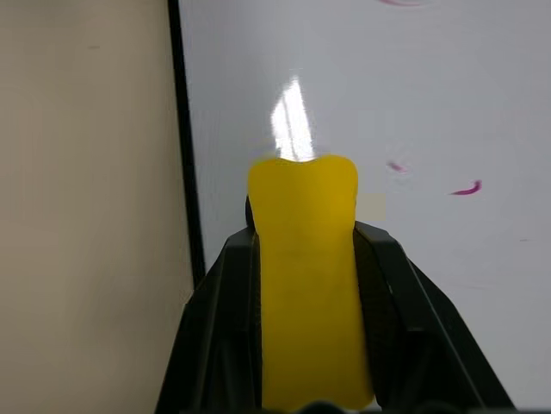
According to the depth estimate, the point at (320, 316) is 3.1 in from the camera.
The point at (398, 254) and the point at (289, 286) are 1.0 in apart.
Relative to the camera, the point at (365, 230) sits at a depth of 3.5 in.
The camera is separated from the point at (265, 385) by 3.0 in.
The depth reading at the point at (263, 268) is 3.3 in.
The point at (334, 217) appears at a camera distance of 3.5 in.
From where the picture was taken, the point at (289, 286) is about 3.2 in away.
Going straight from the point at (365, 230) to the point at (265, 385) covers 1.7 in.
